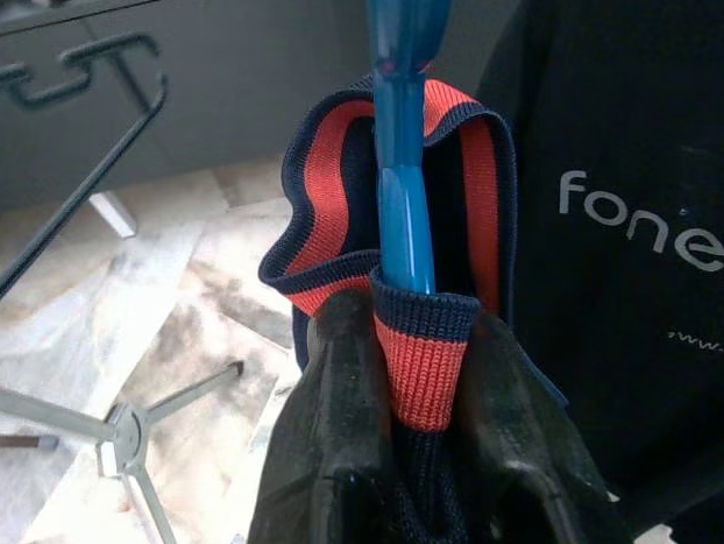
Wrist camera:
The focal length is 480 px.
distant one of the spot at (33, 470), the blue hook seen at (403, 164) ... The spot at (33, 470).
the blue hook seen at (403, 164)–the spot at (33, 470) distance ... 107.4 cm.
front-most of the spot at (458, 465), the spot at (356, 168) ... The spot at (458, 465).
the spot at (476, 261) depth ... 11.0 cm.
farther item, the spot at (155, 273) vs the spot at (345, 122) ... The spot at (155, 273).
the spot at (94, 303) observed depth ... 108.4 cm.
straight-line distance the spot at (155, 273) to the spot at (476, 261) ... 112.8 cm.
